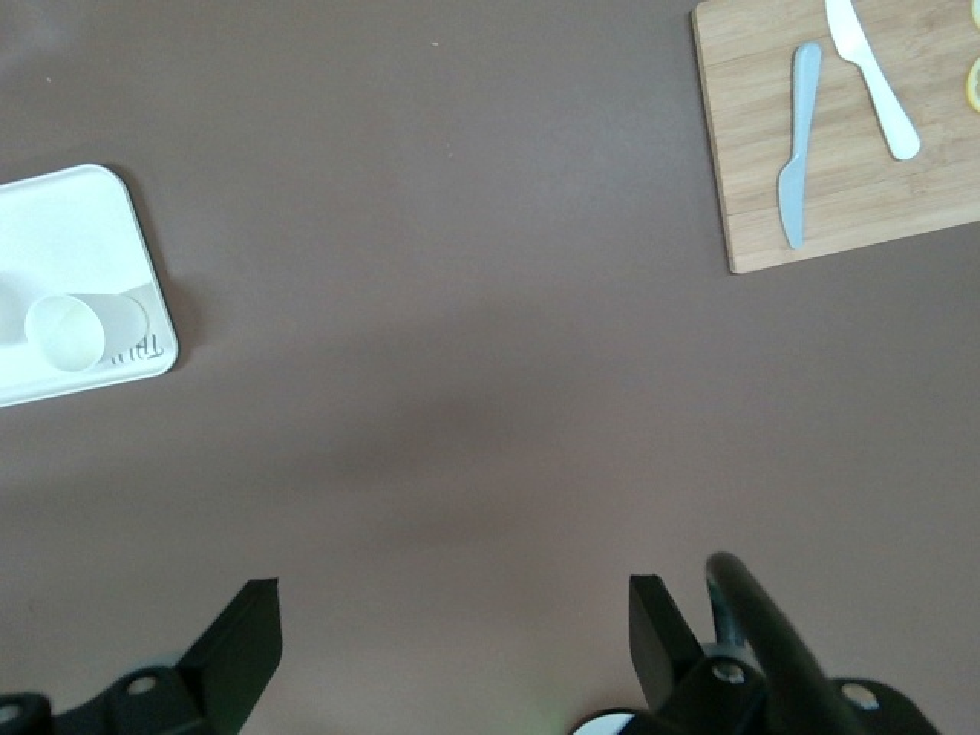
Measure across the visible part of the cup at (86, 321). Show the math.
Physical span ~ 7.0 cm
Endpoints: (86, 294), (86, 368)
Span in pixels = 368 - 294 = 74 px
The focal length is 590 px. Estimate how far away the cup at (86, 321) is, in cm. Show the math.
Distance = focal length * physical span / span in pixels = 590 * 7.0 / 74 = 55.8 cm
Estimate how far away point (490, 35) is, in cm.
53.6
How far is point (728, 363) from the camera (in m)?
0.59
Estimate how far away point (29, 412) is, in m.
0.66
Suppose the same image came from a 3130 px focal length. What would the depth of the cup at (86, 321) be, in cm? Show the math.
Distance = focal length * physical span / span in pixels = 3130 * 7.0 / 74 = 296.1 cm
